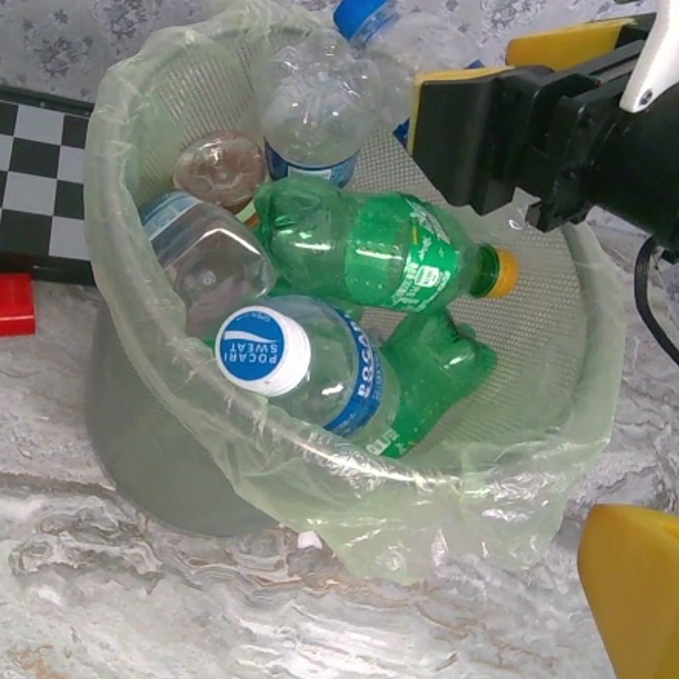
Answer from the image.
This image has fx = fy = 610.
Q1. How far in front of the end effector tip, along its axis, is the small block near (13, 302) in cm? Roughly is fine.
A1. about 37 cm

Q2. Sideways move to line up with the small block near (13, 302), please. In cm, please. Roughly is fine.
A2. left 21 cm

